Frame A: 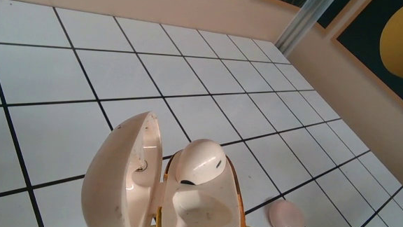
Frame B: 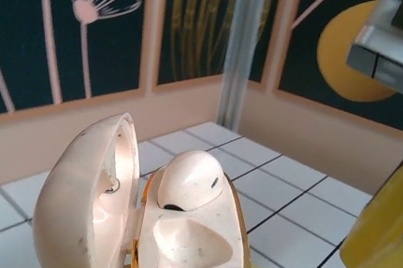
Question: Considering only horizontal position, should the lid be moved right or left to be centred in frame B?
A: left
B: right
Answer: B

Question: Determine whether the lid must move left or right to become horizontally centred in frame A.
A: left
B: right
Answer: B

